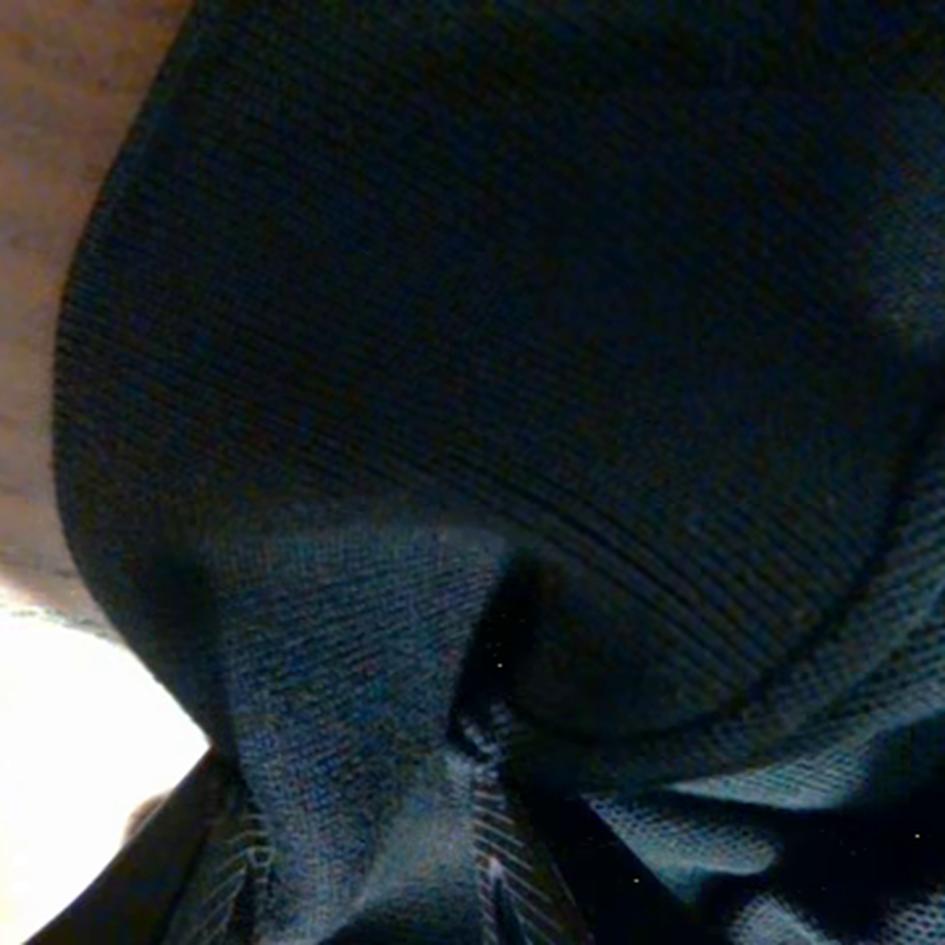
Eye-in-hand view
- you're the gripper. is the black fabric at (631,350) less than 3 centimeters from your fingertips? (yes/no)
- No
